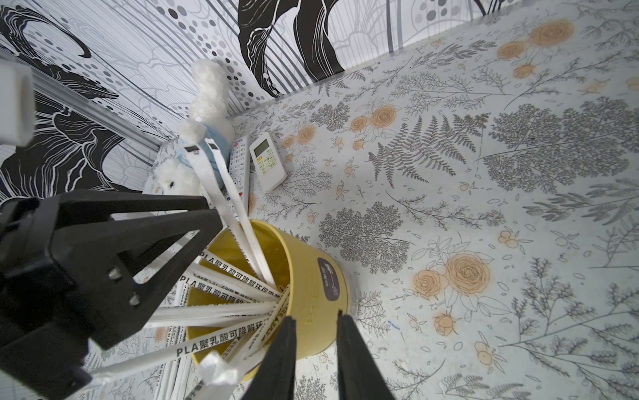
[INFO] point (542, 159) distance to camera (cm): 24
[INFO] distance from point (240, 21) to point (333, 49) (cm): 18
[INFO] depth to point (356, 288) (cm): 29
[INFO] depth reading for point (333, 49) (cm): 44
[INFO] how much farther point (139, 35) is than point (359, 300) (cm): 18
[INFO] point (409, 206) camera range (cm): 29
